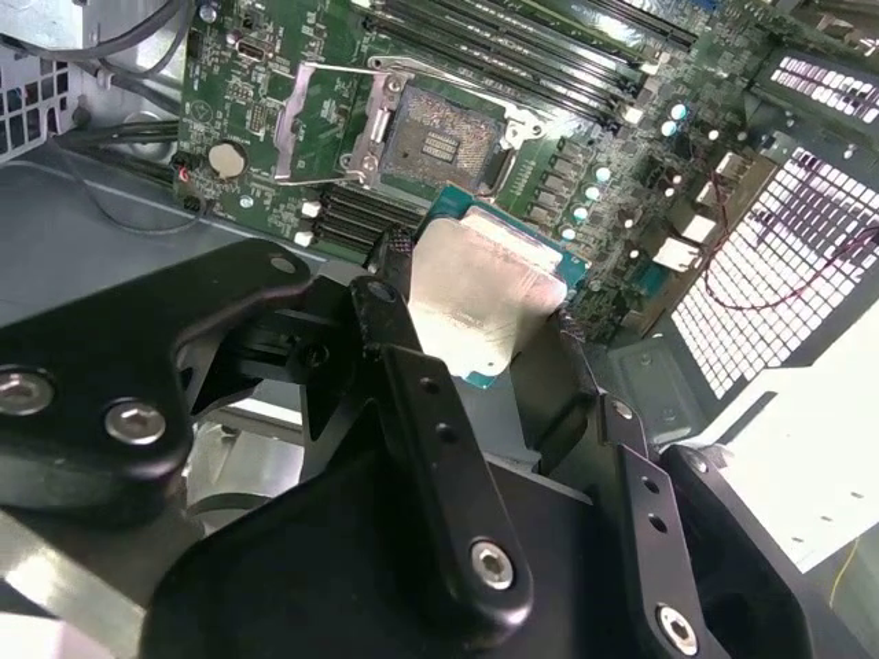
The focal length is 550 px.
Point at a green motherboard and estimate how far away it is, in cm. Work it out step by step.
Position in the image: (581, 116)
Edge pixels: (179, 170), (708, 170)
Span in the image = 708 - 179 = 529 px
Real span ≈ 30.0 cm
Depth = focal length × real span / span in the image = 550 × 30.0 / 529 = 31.2 cm
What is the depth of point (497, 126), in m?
0.301
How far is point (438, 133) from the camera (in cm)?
30.3
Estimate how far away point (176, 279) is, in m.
0.087
